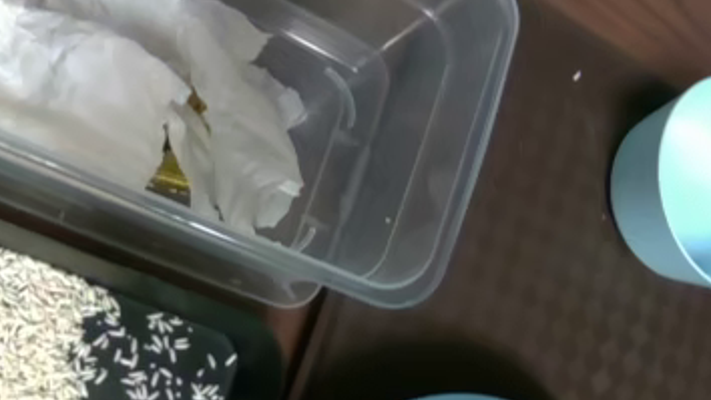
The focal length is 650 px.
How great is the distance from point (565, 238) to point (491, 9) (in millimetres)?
169

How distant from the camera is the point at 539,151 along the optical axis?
1.256 feet

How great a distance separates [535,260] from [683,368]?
0.121 metres

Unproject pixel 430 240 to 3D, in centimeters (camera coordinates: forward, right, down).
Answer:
(23.7, 2.6, 1.5)

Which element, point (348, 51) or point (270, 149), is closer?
point (270, 149)

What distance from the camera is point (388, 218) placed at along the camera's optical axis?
28.2cm

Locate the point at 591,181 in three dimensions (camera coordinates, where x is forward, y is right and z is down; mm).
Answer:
(395, 134, -9)

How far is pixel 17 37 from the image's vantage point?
8.23 inches

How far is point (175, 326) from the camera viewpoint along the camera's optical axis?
28.1cm

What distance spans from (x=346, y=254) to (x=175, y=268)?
0.253 ft

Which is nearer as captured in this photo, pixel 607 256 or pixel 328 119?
pixel 328 119

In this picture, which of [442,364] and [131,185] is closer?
[131,185]

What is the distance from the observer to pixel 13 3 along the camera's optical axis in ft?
0.701

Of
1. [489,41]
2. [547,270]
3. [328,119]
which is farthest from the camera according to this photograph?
[547,270]

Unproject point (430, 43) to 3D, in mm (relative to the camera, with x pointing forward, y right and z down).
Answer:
(306, 33, -70)

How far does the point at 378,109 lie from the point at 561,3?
151 millimetres

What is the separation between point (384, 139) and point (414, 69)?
0.122 ft

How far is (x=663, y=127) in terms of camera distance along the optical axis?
14.46 inches

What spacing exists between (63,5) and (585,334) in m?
0.313

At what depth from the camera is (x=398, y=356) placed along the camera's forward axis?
32.5 cm

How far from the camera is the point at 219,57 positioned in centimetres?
26.6

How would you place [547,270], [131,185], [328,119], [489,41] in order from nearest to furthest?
[131,185]
[489,41]
[328,119]
[547,270]

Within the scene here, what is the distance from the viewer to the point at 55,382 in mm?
256
